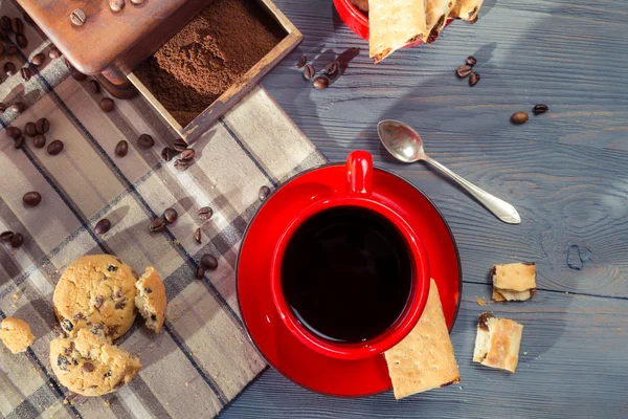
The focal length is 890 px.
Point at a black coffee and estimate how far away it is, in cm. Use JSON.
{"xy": [346, 274], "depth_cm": 54.2}
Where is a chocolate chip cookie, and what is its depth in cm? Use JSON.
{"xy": [91, 365], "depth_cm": 57.6}
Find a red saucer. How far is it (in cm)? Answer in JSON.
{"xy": [268, 314], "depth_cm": 57.4}
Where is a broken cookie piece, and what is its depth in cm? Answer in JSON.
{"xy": [424, 353], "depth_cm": 55.8}
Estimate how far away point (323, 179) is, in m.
0.566
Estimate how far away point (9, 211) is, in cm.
61.2
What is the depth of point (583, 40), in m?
0.643
